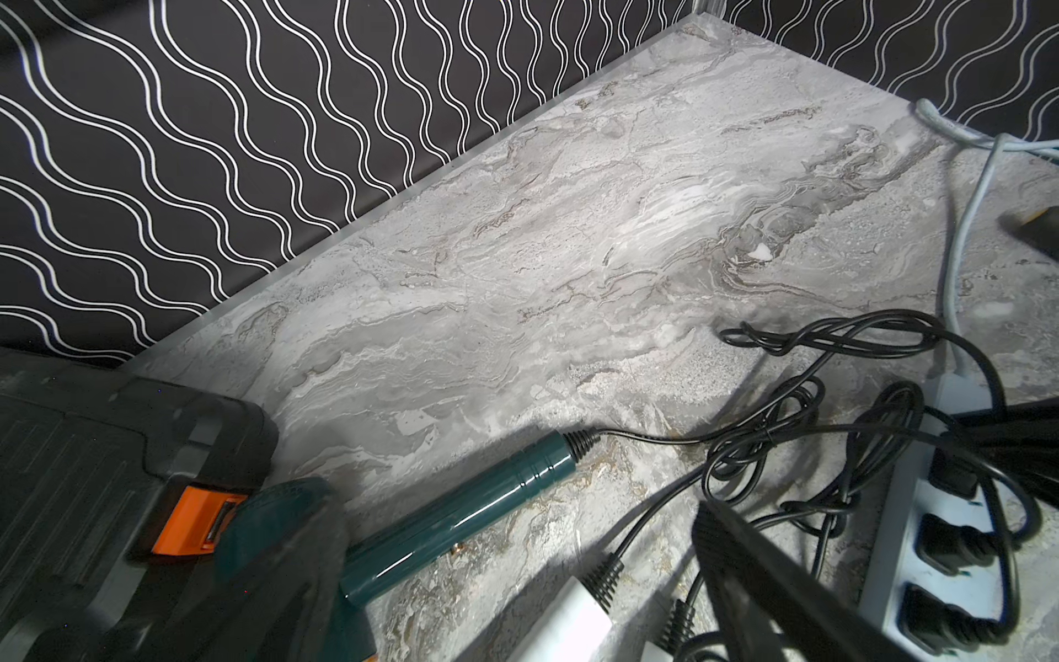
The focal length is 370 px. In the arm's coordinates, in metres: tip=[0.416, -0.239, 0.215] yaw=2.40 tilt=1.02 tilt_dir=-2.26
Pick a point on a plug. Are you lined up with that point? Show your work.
Plug: pixel (950, 548)
Going straight down, the gripper lands at: (547, 542)
Gap right in the image: about 0.232 m
Gap up in the image: about -0.005 m
Image right, in the arm's axes = (cos(yaw), sin(yaw)) = (cos(2.40), sin(2.40)) = (-0.737, 0.675)
Image up, in the arm's axes = (-sin(yaw), cos(yaw)) = (-0.675, -0.737)
Move = gap right * image right + gap up * image up = 0.232 * (-0.737, 0.675) + (-0.005) * (-0.675, -0.737) = (-0.168, 0.160) m
Target = tip + move = (0.416, -0.239) + (-0.168, 0.160) = (0.248, -0.079) m
Length of the move = sqrt((-0.168)^2 + 0.160^2) = 0.232 m
Lined up (within 0.02 m)? 0.232 >= 0.02, so no
